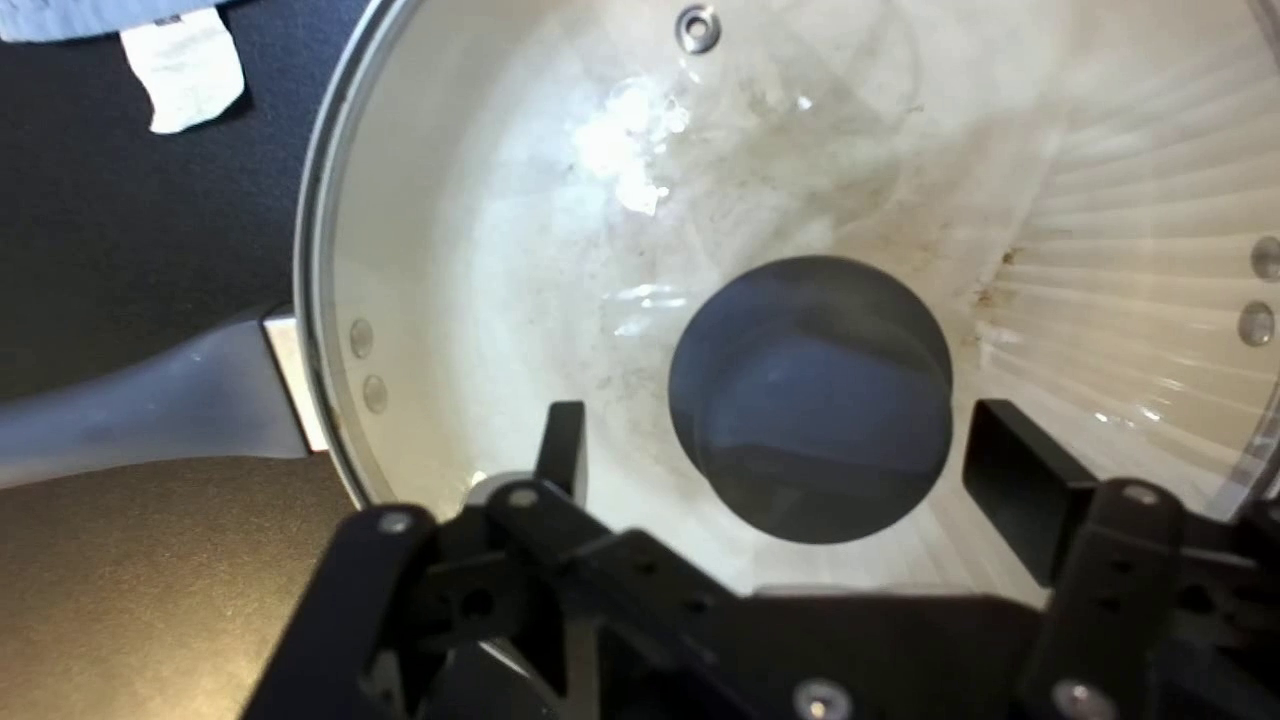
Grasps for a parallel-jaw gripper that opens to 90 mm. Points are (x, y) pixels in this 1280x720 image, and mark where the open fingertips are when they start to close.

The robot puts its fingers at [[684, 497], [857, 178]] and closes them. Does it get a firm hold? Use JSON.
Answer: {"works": true}

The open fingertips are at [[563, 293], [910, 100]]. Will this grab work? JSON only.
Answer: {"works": false, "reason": "misses"}

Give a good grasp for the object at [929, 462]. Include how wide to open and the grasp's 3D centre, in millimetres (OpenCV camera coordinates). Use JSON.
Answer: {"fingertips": [[632, 432], [975, 298]], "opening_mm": 87, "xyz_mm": [36, 2, 176]}

